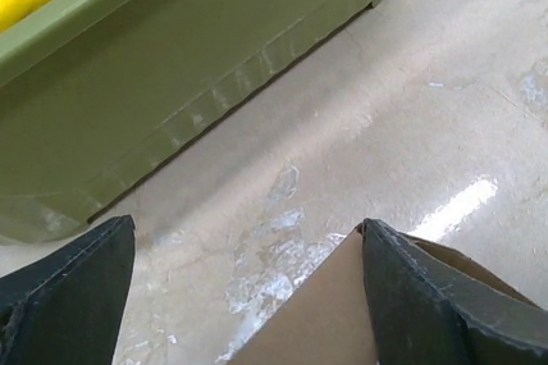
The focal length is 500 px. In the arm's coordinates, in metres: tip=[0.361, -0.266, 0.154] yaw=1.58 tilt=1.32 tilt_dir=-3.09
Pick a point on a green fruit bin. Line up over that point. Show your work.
Green fruit bin: at (26, 138)
Spot straight below the gripper: (295, 308)
Offset right in the image ≈ -0.093 m
Offset up in the image ≈ 0.048 m
Image right, in the arm's axes = (cos(yaw), sin(yaw)) = (cos(1.58), sin(1.58)) = (-0.009, 1.000)
Image up, in the arm's axes = (-sin(yaw), cos(yaw)) = (-1.000, -0.009)
Move = offset right × image right + offset up × image up = -0.093 × (-0.009, 1.000) + 0.048 × (-1.000, -0.009) = (-0.047, -0.093) m
New position = tip + move = (0.361, -0.266) + (-0.047, -0.093) = (0.314, -0.359) m
Distance to move = √((-0.047)² + (-0.093)²) = 0.104 m
Lined up to begin with (within 0.02 m)? 0.104 ≥ 0.02, so no
